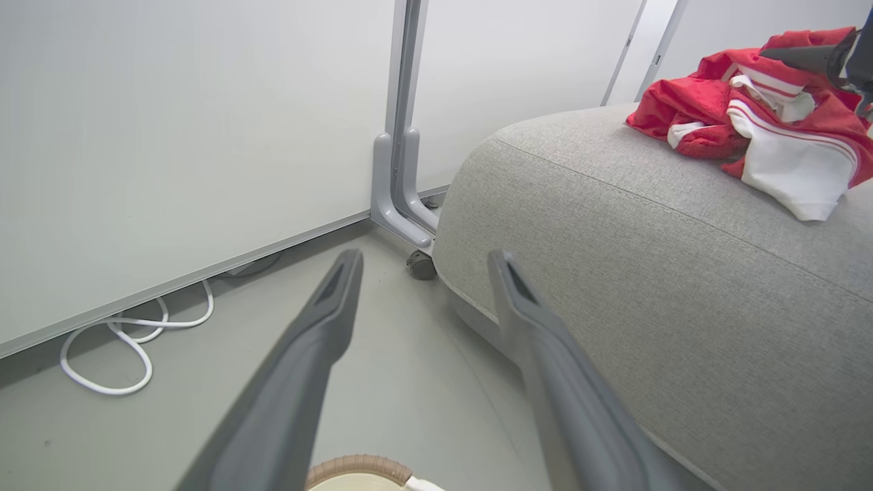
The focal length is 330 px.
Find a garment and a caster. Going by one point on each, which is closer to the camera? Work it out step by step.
Garment: at (753, 111), depth ≈ 30.6 cm
Caster: at (419, 263), depth ≈ 65.9 cm
Comparison: 30.6 < 65.9
Closer to the camera: garment
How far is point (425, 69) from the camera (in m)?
0.633
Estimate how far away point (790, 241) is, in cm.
25.6
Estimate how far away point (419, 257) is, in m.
0.666
